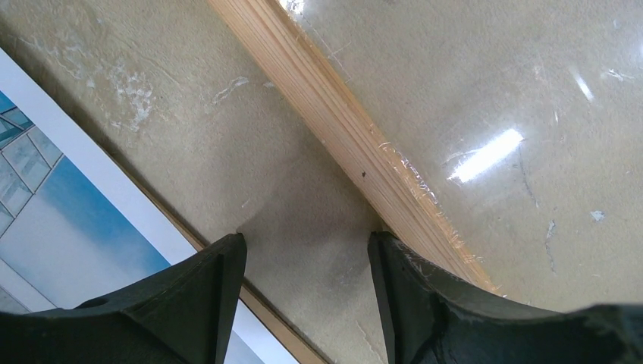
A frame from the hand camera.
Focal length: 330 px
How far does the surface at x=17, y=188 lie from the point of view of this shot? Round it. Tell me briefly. In camera coordinates, the surface at x=17, y=188 has a depth of 14 centimetres.
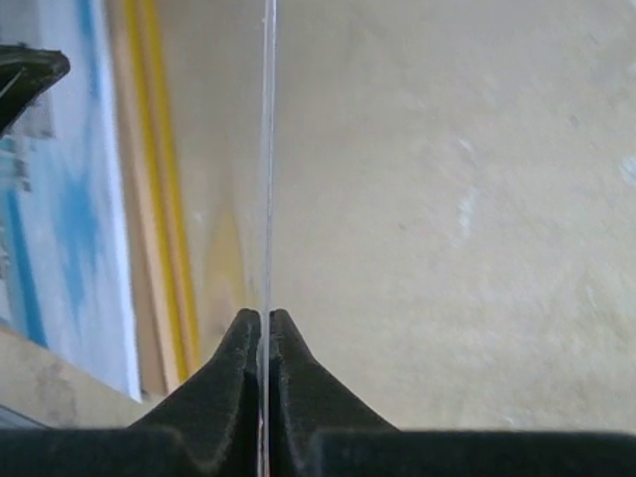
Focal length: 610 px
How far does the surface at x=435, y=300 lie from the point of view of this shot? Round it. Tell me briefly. In camera coordinates, the surface at x=435, y=300 has a depth of 31 centimetres.
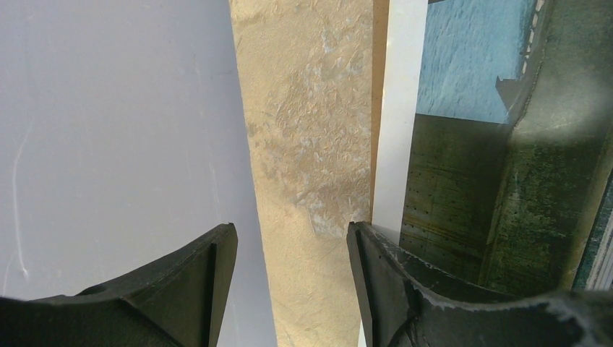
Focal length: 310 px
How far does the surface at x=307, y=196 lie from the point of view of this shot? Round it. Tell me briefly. In camera coordinates, the surface at x=307, y=196 has a depth of 17 centimetres.
